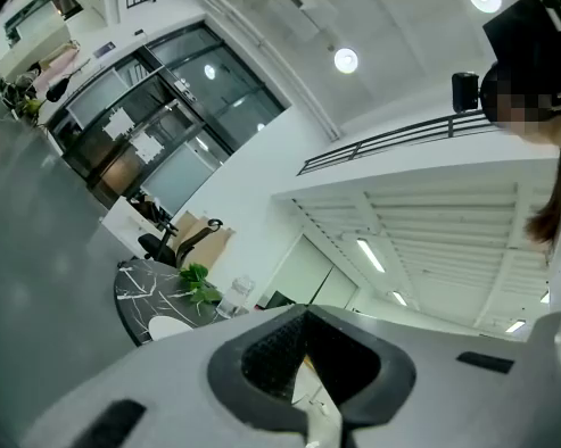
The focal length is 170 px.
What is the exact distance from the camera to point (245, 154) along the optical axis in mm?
3479

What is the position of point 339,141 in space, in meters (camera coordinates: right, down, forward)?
(1.480, -2.142, 3.985)

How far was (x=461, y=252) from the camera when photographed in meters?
1.782

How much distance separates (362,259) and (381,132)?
121.28 inches

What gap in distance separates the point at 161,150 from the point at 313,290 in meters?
4.894

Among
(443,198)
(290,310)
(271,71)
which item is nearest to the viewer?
(290,310)

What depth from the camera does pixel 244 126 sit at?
12.135 feet

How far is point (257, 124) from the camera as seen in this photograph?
3.840 metres

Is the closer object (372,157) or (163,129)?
(372,157)

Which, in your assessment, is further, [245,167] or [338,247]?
[338,247]

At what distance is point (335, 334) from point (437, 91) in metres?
4.249

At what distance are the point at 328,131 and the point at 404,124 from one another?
7.061ft

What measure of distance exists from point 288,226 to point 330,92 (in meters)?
3.459

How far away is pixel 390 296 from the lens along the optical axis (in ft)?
15.164

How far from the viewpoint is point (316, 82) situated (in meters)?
3.443

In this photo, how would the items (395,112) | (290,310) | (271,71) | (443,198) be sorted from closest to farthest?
(290,310) < (443,198) < (395,112) < (271,71)

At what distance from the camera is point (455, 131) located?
4.172ft

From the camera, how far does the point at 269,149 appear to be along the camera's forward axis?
12.136 feet

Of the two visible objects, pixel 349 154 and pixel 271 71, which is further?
pixel 271 71

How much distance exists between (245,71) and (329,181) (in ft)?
12.841

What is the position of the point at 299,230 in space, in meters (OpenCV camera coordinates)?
(0.466, 0.154, 4.151)

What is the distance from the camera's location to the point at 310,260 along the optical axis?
4.459 meters

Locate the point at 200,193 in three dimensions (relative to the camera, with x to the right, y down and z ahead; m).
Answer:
(-1.512, -0.562, 3.143)
